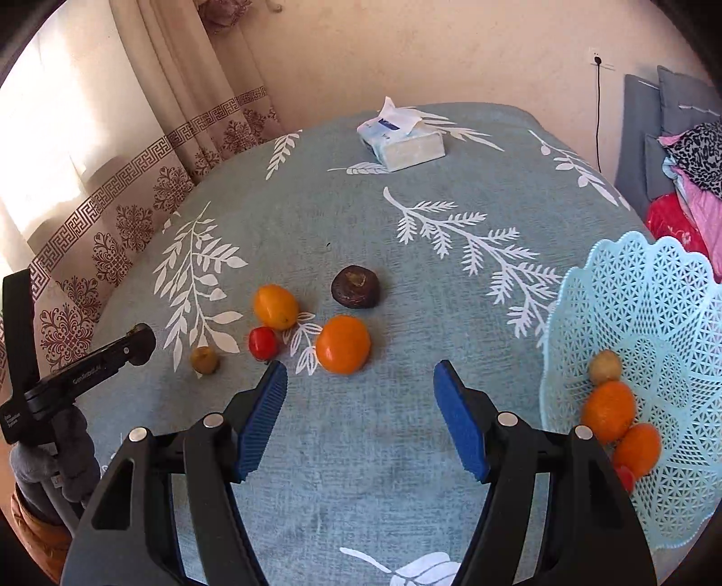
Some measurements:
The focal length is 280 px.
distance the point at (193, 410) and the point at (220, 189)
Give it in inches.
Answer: 18.3 inches
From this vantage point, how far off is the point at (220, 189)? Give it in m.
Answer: 0.504 metres
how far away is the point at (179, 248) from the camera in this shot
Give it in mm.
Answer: 392 millimetres
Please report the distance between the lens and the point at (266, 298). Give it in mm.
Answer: 225 millimetres
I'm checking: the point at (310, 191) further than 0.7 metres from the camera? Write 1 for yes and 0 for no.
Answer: 0
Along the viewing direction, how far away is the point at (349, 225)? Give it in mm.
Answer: 308 millimetres
